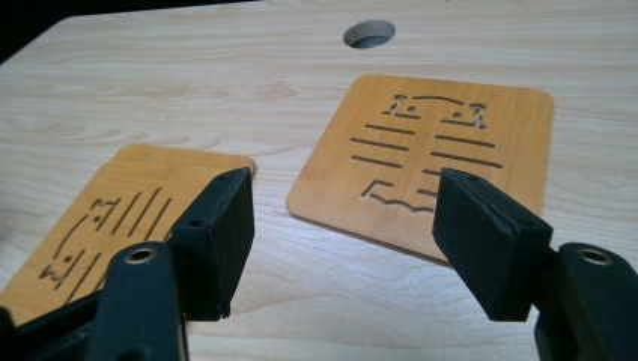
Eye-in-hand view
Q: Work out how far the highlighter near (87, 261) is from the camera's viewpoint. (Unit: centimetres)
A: not in view
Q: Guess how far point (559, 103) is from the lens. (Unit: centimetres)
A: about 21.4 centimeters
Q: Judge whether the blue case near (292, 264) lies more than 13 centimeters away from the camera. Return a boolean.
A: blue case not visible
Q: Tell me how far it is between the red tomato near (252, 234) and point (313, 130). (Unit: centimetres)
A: not in view
